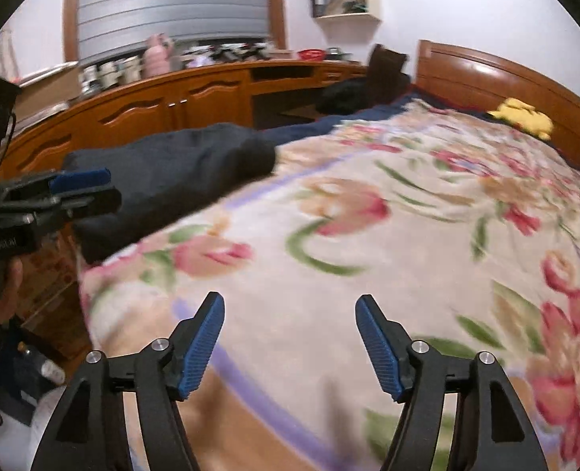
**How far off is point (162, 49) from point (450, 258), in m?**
1.34 m

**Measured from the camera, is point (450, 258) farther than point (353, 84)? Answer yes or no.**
no

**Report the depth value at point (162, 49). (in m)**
0.81 m

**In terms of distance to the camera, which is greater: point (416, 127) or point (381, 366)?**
point (416, 127)

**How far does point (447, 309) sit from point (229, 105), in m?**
1.14 m

